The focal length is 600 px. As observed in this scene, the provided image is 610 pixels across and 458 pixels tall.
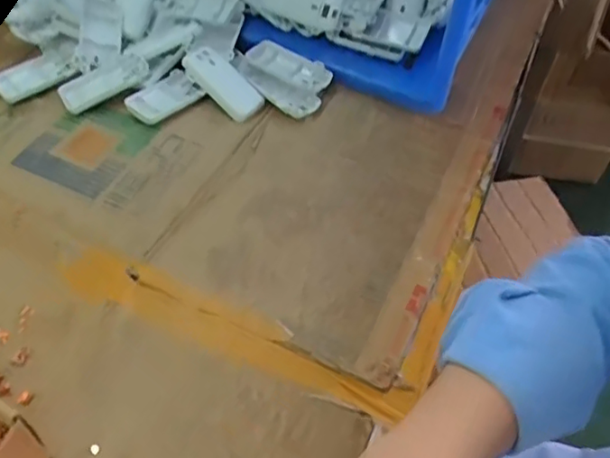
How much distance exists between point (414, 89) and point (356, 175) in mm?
125

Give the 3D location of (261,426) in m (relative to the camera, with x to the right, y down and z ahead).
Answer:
(-0.031, 0.142, 0.431)

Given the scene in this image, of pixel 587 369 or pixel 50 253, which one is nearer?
pixel 587 369

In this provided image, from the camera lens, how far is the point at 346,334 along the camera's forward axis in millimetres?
474

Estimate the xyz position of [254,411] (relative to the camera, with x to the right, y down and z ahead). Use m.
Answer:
(-0.036, 0.133, 0.438)

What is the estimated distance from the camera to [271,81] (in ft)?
2.078

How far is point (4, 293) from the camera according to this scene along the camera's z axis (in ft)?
1.590

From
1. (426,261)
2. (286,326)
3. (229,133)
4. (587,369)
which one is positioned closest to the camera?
(587,369)

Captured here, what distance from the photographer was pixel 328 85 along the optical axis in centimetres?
64.3

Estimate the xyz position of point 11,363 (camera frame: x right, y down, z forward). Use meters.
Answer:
(-0.220, 0.101, 0.451)

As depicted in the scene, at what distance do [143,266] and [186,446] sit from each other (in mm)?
155

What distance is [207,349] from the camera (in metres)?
0.466

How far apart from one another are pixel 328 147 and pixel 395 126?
0.081 metres

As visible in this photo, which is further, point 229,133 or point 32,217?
point 229,133

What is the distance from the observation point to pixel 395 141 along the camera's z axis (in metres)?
0.609

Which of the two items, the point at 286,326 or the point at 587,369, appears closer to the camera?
the point at 587,369

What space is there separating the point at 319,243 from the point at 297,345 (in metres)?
0.093

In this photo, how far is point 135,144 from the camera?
58.7 cm

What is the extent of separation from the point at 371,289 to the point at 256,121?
0.227 m

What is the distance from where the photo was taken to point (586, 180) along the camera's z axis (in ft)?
5.462

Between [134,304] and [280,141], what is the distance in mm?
220

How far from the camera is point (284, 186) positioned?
1.826 ft

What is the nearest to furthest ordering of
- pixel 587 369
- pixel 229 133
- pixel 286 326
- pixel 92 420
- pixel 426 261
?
pixel 587 369 < pixel 92 420 < pixel 286 326 < pixel 426 261 < pixel 229 133
